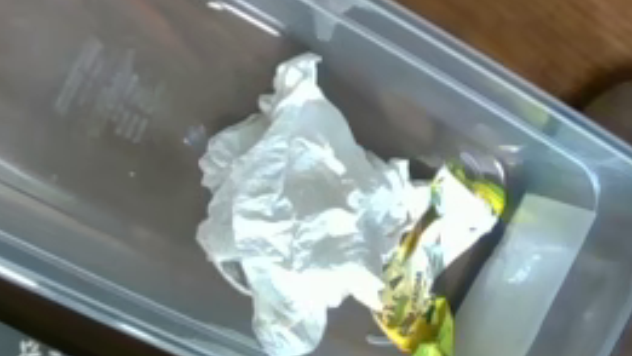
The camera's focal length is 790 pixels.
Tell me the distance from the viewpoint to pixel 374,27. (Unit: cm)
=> 27.9 cm.
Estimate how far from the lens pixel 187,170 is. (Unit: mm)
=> 342 mm.
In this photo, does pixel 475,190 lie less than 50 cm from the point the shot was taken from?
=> Yes.
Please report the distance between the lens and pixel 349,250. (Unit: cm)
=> 29.0 cm.
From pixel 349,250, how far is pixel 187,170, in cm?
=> 9.1 cm.
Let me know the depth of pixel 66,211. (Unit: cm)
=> 32.9 cm.
